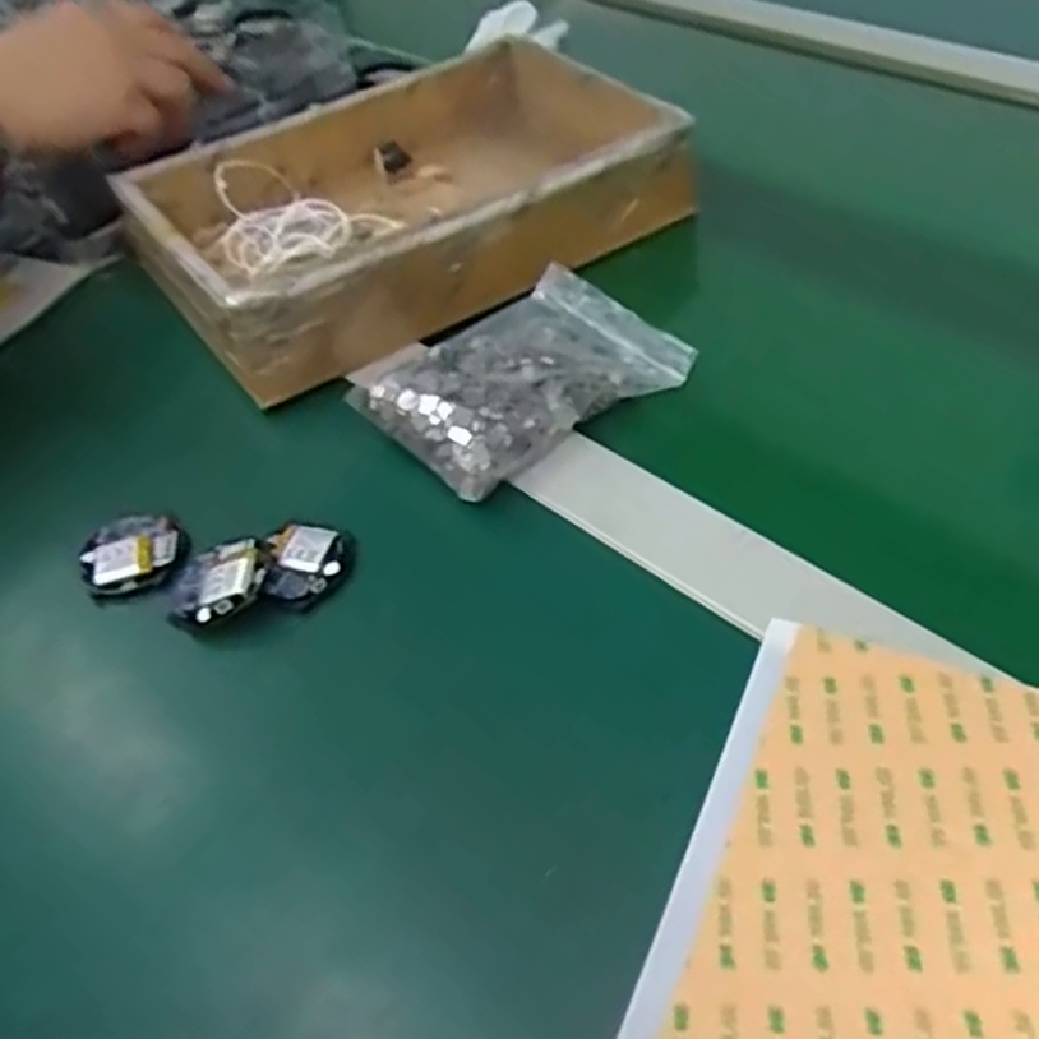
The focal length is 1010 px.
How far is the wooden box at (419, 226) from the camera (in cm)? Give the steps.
Endpoints: (171, 297), (690, 115)
True size ≈ 31.2 cm
Size in pixels = √((690 - 171)² + (297 - 115)²) = 550 px
Depth = focal length × true size / size in pixels = 1010 × 31.2 / 550 = 57.3 cm
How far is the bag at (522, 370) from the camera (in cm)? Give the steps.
Endpoints: (347, 399), (695, 350)
True size ≈ 16.1 cm
Size in pixels = √((695 - 347)² + (399 - 350)²) = 351 px
Depth = focal length × true size / size in pixels = 1010 × 16.1 / 351 = 46.3 cm
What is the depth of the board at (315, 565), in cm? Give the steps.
Endpoints: (268, 565), (353, 565)
True size ≈ 3.4 cm
Size in pixels = 353 - 268 = 85 px
Depth = focal length × true size / size in pixels = 1010 × 3.4 / 85 = 40.4 cm
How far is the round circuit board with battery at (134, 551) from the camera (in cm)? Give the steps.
Endpoints: (78, 555), (186, 555)
True size ≈ 4.5 cm
Size in pixels = 186 - 78 = 108 px
Depth = focal length × true size / size in pixels = 1010 × 4.5 / 108 = 42.1 cm
